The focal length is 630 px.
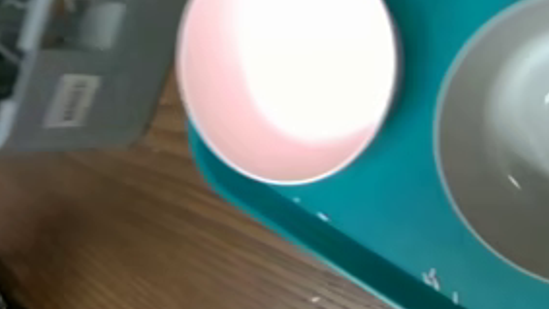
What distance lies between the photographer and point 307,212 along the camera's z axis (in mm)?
360

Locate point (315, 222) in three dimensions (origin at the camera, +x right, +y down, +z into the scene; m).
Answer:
(0.023, 0.037, 0.358)

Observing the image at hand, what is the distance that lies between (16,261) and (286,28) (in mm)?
300

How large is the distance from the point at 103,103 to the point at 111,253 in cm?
12.3

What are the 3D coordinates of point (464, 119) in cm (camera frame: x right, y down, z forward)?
(8.7, -1.6, 28.1)

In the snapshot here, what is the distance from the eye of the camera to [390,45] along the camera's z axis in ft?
0.907

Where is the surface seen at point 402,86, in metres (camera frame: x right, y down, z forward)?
(0.067, -0.036, 0.323)

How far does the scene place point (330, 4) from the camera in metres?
0.309

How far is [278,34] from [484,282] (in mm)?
165

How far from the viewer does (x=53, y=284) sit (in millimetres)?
480

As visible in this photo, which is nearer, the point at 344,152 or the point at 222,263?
the point at 344,152

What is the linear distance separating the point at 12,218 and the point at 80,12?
0.761 ft

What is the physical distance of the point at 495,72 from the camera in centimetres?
27.9

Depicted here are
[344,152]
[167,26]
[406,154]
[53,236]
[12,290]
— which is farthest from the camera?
[12,290]

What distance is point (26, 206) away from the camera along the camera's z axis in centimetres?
48.5

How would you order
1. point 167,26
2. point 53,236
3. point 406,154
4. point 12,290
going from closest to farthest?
point 406,154 → point 167,26 → point 53,236 → point 12,290

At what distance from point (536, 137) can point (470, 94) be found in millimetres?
42

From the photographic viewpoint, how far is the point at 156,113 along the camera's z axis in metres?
0.411

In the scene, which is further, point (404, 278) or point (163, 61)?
point (163, 61)

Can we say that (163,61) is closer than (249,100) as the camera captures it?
No

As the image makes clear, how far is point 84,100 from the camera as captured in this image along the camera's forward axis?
0.358 meters

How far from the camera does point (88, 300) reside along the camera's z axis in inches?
18.24

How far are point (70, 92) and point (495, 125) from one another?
223mm
